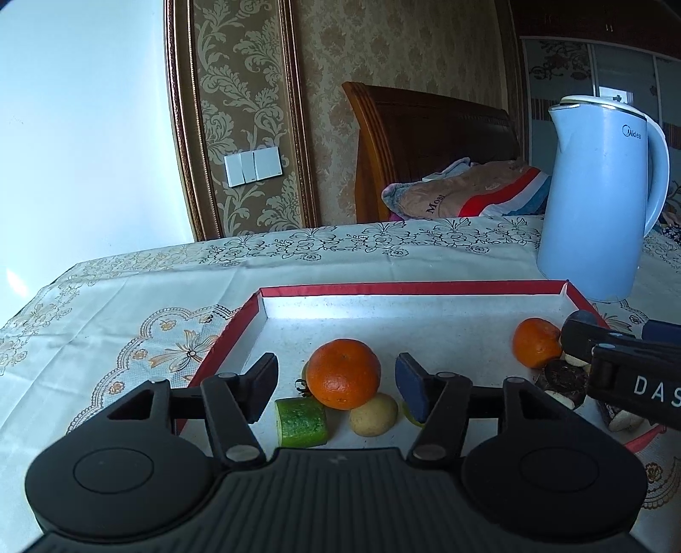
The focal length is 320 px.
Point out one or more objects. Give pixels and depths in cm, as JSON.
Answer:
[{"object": "orange", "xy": [343, 373], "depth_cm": 17.1}, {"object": "light blue Midea kettle", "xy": [605, 200], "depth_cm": 24.6}, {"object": "red-rimmed white tray", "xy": [409, 289], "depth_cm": 29.0}, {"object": "small potato", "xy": [373, 414], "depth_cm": 18.0}, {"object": "wooden headboard", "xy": [426, 141], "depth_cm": 126.2}, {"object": "embroidered tablecloth", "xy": [128, 298], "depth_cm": 38.9}]

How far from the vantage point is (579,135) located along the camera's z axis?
0.802 feet

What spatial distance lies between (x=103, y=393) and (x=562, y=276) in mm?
507

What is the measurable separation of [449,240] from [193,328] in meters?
0.376

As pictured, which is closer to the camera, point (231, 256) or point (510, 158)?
point (231, 256)

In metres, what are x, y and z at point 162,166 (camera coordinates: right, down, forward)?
(-0.454, -0.303, 0.701)

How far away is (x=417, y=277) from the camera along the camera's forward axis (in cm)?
36.8

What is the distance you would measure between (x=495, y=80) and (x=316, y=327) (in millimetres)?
2586

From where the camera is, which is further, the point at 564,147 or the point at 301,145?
the point at 301,145

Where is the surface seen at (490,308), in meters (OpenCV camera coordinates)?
(0.148, 0.024, 0.281)

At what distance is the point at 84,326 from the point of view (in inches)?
12.91

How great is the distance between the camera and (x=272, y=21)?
715 mm

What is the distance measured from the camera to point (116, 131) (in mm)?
598

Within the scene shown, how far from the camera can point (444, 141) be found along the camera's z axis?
1.371 meters

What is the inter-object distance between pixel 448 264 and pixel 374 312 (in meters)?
0.152

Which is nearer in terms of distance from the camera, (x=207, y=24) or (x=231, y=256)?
(x=231, y=256)

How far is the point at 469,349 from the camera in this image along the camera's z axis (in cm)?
24.6

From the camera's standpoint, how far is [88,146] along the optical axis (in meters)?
0.567
